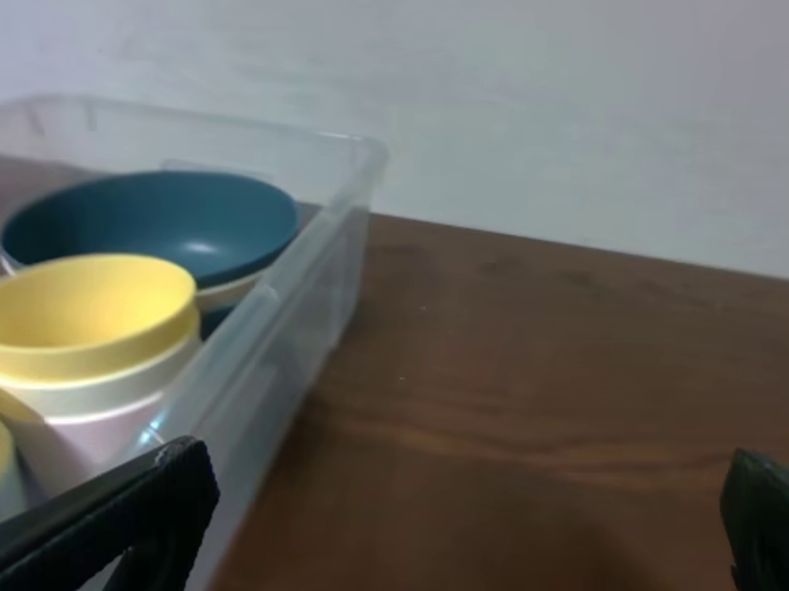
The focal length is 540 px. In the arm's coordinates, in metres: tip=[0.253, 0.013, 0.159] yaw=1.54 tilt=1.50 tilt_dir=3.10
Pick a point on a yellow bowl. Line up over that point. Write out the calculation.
Yellow bowl: pixel (76, 319)
Going straight down, the gripper lands: below the picture
Offset right in the picture ≈ -0.154 m
Offset up in the picture ≈ 0.118 m
Picture right, in the arm's axes = (cos(yaw), sin(yaw)) = (cos(1.54), sin(1.54)) = (0.031, 1.000)
Picture up, in the arm's axes = (-sin(yaw), cos(yaw)) = (-1.000, 0.031)
Move = offset right · picture right + offset up · picture up = -0.154 · (0.031, 1.000) + 0.118 · (-1.000, 0.031) = (-0.123, -0.150) m
Target = tip + move = (0.253, 0.013) + (-0.123, -0.150) = (0.130, -0.137) m
Distance to move = √((-0.123)² + (-0.150)²) = 0.194 m
Lined up before moving (within 0.02 m)? 0.194 ≥ 0.02, so no
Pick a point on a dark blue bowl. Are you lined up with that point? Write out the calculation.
Dark blue bowl: pixel (207, 220)
Going straight down, the gripper lands: below the picture
Offset right in the picture ≈ -0.182 m
Offset up in the picture ≈ 0.305 m
Picture right, in the arm's axes = (cos(yaw), sin(yaw)) = (cos(1.54), sin(1.54)) = (0.031, 1.000)
Picture up, in the arm's axes = (-sin(yaw), cos(yaw)) = (-1.000, 0.031)
Move = offset right · picture right + offset up · picture up = -0.182 · (0.031, 1.000) + 0.305 · (-1.000, 0.031) = (-0.311, -0.173) m
Target = tip + move = (0.253, 0.013) + (-0.311, -0.173) = (-0.058, -0.160) m
Distance to move = √((-0.311)² + (-0.173)²) = 0.356 m
Lined up (within 0.02 m)? 0.356 ≥ 0.02, so no
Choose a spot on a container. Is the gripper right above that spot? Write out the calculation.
Container: pixel (35, 145)
Going straight down, the gripper lands: below the picture
Offset right in the picture ≈ -0.309 m
Offset up in the picture ≈ 0.322 m
Picture right, in the arm's axes = (cos(yaw), sin(yaw)) = (cos(1.54), sin(1.54)) = (0.031, 1.000)
Picture up, in the arm's axes = (-sin(yaw), cos(yaw)) = (-1.000, 0.031)
Move = offset right · picture right + offset up · picture up = -0.309 · (0.031, 1.000) + 0.322 · (-1.000, 0.031) = (-0.332, -0.299) m
Target = tip + move = (0.253, 0.013) + (-0.332, -0.299) = (-0.079, -0.286) m
Distance to move = √((-0.332)² + (-0.299)²) = 0.447 m
Lined up (within 0.02 m)? 0.447 ≥ 0.02, so no
